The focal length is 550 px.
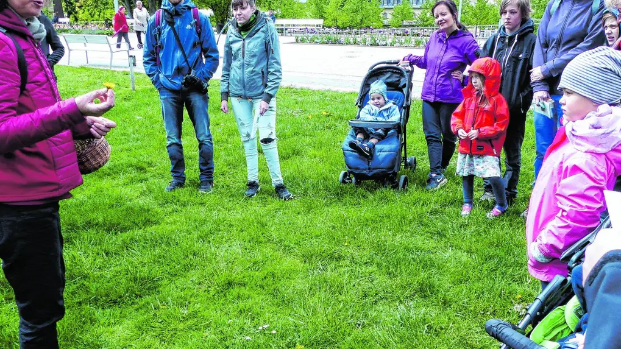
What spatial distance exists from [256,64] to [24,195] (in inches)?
139

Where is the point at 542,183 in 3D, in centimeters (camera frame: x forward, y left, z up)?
(270, -111, -4)

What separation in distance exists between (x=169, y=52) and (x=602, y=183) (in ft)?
14.7

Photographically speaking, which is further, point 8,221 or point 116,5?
point 116,5

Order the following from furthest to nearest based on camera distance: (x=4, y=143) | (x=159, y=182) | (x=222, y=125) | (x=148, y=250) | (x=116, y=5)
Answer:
(x=116, y=5) > (x=222, y=125) > (x=159, y=182) > (x=148, y=250) > (x=4, y=143)

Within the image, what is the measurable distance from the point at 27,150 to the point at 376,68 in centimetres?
473

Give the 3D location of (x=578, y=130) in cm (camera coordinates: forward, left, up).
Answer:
(242, -115, 19)

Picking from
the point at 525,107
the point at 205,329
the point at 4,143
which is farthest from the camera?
the point at 525,107

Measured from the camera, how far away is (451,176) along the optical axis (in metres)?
6.31

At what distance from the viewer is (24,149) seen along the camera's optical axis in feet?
7.40

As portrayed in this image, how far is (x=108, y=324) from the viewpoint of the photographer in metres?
3.48

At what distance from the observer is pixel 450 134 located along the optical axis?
600cm

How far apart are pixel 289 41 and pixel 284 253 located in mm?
34265

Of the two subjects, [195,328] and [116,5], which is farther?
[116,5]

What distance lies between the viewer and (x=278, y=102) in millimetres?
10403

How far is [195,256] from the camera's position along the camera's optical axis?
4.45 m

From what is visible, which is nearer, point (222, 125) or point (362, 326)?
point (362, 326)

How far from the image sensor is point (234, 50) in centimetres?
564

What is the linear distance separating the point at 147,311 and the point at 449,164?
14.2 feet

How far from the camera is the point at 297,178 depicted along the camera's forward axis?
250 inches

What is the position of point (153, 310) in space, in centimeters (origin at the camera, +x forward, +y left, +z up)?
(362, 105, -92)

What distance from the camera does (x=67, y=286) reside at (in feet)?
12.8

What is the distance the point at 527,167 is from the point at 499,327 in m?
4.94
